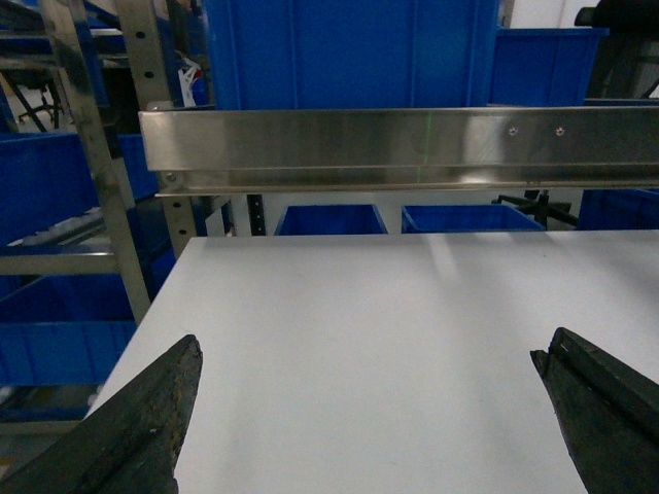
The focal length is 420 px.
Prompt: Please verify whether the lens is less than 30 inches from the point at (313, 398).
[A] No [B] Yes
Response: B

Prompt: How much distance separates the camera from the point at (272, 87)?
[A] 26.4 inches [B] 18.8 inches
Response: B

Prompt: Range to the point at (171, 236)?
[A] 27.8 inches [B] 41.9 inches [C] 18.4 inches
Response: A

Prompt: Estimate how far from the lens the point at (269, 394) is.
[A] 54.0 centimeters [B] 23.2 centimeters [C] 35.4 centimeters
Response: C

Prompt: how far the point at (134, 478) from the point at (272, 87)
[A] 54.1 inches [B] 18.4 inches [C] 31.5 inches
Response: B

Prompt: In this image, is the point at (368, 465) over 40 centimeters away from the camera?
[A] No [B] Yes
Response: A

